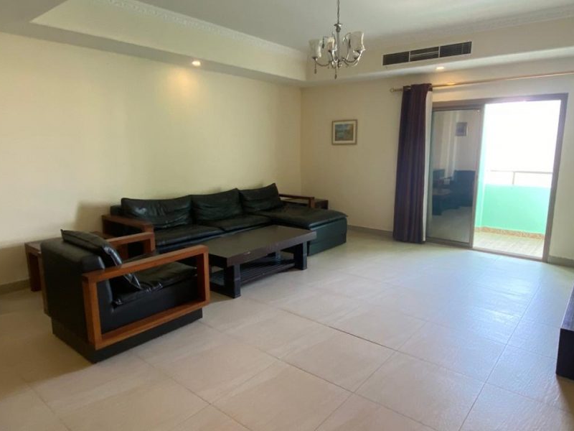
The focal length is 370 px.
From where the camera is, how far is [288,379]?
2.31 metres

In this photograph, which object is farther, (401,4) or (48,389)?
(401,4)

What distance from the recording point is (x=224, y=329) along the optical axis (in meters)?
2.96

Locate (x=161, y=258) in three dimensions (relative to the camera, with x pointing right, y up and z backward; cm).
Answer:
(-93, -32, -278)

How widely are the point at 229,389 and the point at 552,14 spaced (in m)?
4.64

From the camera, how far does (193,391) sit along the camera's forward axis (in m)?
2.22

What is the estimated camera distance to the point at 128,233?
4.04 meters

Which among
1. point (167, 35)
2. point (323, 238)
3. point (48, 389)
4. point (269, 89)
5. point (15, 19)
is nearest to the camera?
point (48, 389)

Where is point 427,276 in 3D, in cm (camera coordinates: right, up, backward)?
(159, -69, -407)

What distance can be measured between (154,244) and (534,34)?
15.2ft

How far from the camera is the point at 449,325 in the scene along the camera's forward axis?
117 inches

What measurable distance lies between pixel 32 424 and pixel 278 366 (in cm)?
135

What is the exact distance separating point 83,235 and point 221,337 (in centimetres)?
123

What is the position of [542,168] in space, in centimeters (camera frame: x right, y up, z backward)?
(432, 79, -602)

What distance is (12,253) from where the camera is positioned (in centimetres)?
375

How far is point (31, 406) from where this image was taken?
2.12 metres

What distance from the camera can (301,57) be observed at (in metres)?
5.77

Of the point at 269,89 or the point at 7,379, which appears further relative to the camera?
the point at 269,89

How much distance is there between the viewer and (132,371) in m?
2.44

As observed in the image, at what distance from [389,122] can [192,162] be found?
3049mm

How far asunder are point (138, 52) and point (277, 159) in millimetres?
2864

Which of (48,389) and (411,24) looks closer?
(48,389)

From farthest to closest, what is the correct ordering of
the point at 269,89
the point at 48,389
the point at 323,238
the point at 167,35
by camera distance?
the point at 269,89 > the point at 323,238 > the point at 167,35 > the point at 48,389
